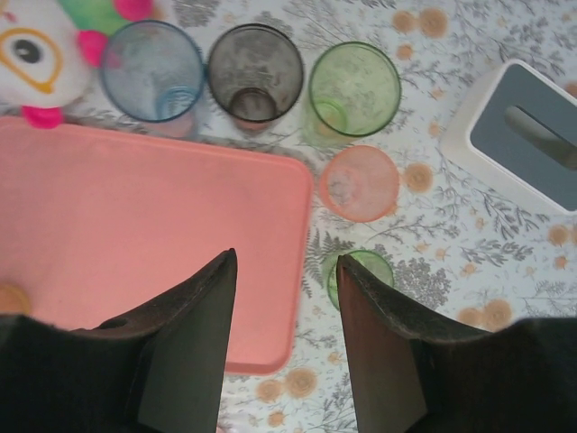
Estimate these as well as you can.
(1) By how much, and which way, is the salmon-pink tray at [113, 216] off to the side of the gripper? In centimetres, please. Roughly is fine.
Solution: Left 21cm
(2) How far off is the plush toy at [49, 56] from the hand's fingertips? In centimetres, please. Roughly is fine.
Solution: ~35cm
(3) How much approach distance remains between the fingertips and the salmon-pink tray? In centimetres, please. Roughly is fine.
Solution: ~18cm
